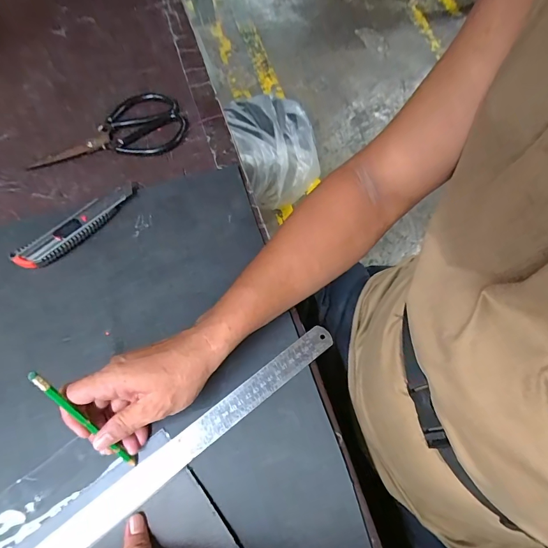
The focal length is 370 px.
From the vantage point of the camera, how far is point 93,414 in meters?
0.344

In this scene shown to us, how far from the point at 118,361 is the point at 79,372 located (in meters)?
0.108

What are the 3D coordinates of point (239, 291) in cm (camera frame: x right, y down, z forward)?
(-3.4, 1.8, 36.6)

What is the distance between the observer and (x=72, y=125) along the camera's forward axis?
547 millimetres

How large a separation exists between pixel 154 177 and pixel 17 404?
312mm

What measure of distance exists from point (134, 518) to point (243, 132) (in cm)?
118.3

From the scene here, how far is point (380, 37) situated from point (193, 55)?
1628mm

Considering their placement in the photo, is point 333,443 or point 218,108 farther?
point 218,108

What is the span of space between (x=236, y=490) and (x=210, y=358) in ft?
0.441

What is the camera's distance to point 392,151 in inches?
13.55

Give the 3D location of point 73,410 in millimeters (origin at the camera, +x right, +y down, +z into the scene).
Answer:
(-175, 120, 316)

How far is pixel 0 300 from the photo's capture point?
0.436 m

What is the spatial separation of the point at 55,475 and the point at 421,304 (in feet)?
1.279

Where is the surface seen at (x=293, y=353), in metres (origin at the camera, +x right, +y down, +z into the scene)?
(0.022, 0.089, 0.400)

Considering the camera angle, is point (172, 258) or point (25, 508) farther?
point (172, 258)

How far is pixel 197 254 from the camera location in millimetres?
460

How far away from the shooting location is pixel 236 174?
50.0 centimetres

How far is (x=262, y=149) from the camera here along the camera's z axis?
1269 mm

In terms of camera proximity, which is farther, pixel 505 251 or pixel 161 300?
pixel 161 300

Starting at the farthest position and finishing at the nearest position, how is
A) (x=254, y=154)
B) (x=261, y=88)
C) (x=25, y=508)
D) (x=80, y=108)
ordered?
(x=261, y=88) > (x=254, y=154) > (x=80, y=108) > (x=25, y=508)

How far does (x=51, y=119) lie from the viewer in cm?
54.8

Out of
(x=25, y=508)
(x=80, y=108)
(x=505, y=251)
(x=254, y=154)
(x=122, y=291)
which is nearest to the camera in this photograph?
(x=505, y=251)

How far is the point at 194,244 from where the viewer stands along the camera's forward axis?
467mm
